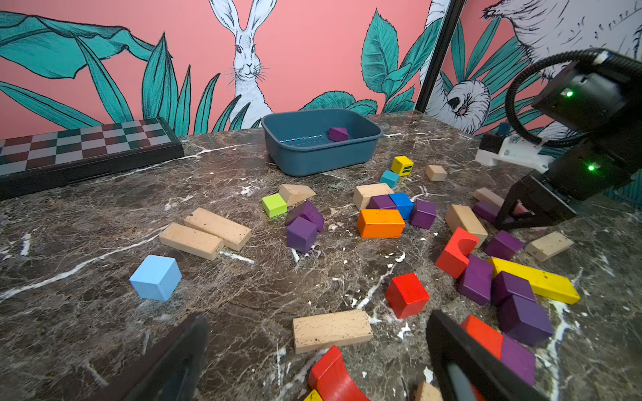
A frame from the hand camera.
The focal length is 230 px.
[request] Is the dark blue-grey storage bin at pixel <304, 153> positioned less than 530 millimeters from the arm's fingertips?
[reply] yes
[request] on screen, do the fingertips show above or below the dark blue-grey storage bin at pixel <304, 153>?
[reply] below
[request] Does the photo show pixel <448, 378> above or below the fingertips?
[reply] below
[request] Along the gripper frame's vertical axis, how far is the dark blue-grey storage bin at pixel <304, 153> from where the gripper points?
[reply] down by 32 millimeters
